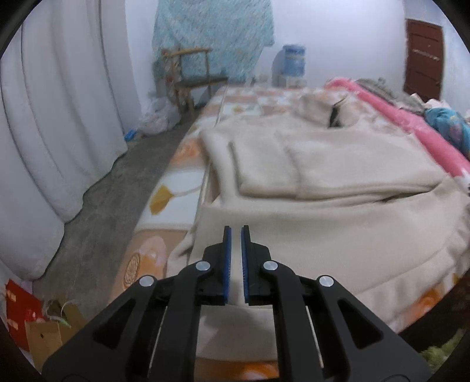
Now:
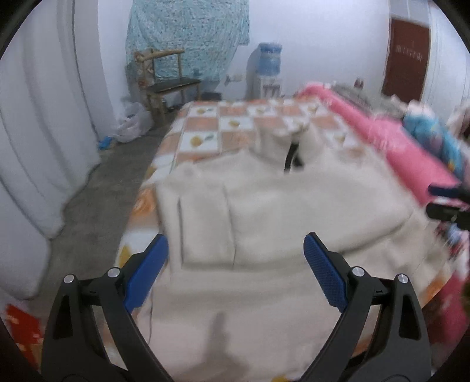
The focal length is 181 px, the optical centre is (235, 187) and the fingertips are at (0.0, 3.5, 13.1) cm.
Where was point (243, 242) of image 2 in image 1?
[307, 173]
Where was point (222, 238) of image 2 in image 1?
[282, 169]
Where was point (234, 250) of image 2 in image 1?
[298, 178]
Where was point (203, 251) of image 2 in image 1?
[263, 177]
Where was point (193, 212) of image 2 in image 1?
[247, 148]
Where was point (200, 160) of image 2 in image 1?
[246, 119]
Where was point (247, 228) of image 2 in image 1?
[307, 163]
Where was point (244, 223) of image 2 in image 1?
[304, 159]
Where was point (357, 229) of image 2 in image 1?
[404, 177]
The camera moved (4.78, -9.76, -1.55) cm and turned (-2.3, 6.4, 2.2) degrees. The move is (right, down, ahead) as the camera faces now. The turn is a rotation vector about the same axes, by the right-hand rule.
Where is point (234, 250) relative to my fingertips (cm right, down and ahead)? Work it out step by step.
Same point in image 1: (298, 178)
Lens distortion: small
Corrected for the turn = (298, 178) rotated by (2.3, -6.4, -2.2) degrees = (276, 169)
Disparity in y = 169 - 250 = -81 px
Pixels from centre = 169 - 187 = -18 px
Depth = (focal length * move down - pixels from centre * move ahead) / disparity = (181 * (-9.76) - (-18) * (-1.55)) / (-81) = (-1766.56 - 27.9) / (-81) = -1794.46 / (-81) = 22.2 cm
Right of the camera ~ -0.1 cm
Down from the camera ~ 8.0 cm
From the fingertips = (right, down, depth) - fingertips = (-0.1, 8.0, 22.2) - (0.0, 3.5, 13.1) = (-0.1, 4.5, 9.1) cm
Between the fingers? no
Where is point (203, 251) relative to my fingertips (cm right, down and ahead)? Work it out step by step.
Same point in image 1: (263, 177)
Lens distortion: small
Corrected for the turn = (263, 177) rotated by (2.3, -6.4, -2.2) degrees = (242, 169)
Disparity in y = 169 - 251 = -82 px
Pixels from centre = 169 - 187 = -18 px
Depth = (focal length * move down - pixels from centre * move ahead) / disparity = (181 * (-9.76) - (-18) * (-1.55)) / (-82) = (-1766.56 - 27.9) / (-82) = -1794.46 / (-82) = 21.9 cm
Right of the camera ~ -4.1 cm
Down from the camera ~ 8.2 cm
From the fingertips = (right, down, depth) - fingertips = (-4.1, 8.2, 21.9) - (0.0, 3.5, 13.1) = (-4.1, 4.7, 8.8) cm
Between the fingers? no
